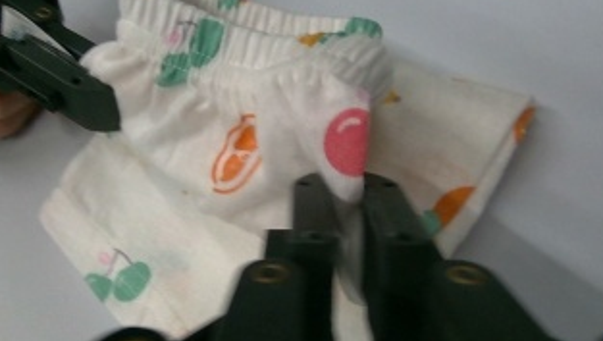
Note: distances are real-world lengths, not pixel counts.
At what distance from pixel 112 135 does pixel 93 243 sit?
0.166 feet

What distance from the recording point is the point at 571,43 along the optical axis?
12.4cm

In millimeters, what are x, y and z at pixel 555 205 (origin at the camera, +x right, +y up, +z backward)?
(66, -9, -108)

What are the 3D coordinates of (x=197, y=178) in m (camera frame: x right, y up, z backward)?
(-0.033, -0.002, -0.133)

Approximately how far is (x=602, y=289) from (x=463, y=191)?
0.126ft

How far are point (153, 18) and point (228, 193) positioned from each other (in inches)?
2.75

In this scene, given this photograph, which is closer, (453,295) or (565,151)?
(453,295)

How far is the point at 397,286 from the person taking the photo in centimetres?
7.0

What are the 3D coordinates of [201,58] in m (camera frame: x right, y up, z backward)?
(-0.034, 0.038, -0.141)

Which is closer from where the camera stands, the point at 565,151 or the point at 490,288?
the point at 490,288

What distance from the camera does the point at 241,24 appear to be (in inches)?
6.18

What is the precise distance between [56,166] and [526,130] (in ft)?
0.690

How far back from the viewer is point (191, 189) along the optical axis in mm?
141

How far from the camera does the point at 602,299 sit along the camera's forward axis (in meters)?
0.095

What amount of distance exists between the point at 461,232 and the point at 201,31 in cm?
10.4

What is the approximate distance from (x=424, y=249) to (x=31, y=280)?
0.185 meters

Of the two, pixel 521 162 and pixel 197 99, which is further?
pixel 197 99

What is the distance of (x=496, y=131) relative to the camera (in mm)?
118

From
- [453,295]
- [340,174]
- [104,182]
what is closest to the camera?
[453,295]

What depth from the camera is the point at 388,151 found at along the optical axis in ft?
0.392

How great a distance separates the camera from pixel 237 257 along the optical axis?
131mm

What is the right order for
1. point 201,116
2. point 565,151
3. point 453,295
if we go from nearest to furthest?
1. point 453,295
2. point 565,151
3. point 201,116

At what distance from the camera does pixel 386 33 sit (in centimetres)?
15.6
